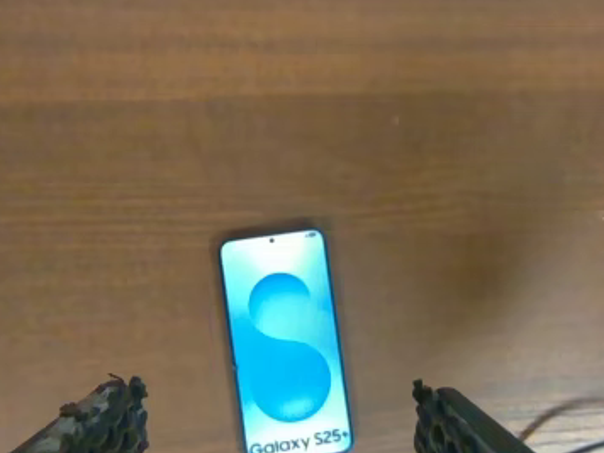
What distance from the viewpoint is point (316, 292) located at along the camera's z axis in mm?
386

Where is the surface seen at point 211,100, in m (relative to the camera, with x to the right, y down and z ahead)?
(-0.065, -0.089, 0.390)

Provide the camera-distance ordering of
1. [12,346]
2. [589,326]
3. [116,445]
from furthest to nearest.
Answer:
[589,326] > [12,346] > [116,445]

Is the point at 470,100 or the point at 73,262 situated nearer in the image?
the point at 73,262

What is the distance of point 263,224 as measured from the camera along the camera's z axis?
0.392 metres

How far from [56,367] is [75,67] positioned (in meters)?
0.206

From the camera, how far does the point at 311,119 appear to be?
1.316 ft

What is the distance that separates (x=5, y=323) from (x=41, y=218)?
0.074m

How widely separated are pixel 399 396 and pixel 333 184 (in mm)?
161

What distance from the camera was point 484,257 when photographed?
417mm

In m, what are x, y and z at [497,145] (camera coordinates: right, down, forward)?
(0.150, -0.062, 0.423)

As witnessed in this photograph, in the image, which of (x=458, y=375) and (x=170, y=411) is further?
(x=458, y=375)

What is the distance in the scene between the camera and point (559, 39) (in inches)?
17.14

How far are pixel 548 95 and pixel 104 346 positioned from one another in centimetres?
38.0

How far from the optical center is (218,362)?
0.383m

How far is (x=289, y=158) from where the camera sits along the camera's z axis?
397 millimetres

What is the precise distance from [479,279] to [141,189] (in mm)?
255

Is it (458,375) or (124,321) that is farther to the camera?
(458,375)

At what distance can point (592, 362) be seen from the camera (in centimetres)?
42.7

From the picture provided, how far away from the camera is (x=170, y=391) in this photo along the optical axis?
1.237 feet

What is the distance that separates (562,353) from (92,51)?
41.1 cm

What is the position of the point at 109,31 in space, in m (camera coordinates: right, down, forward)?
(-0.135, -0.137, 0.381)

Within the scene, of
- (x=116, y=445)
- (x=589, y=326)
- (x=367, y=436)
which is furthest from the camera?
(x=589, y=326)
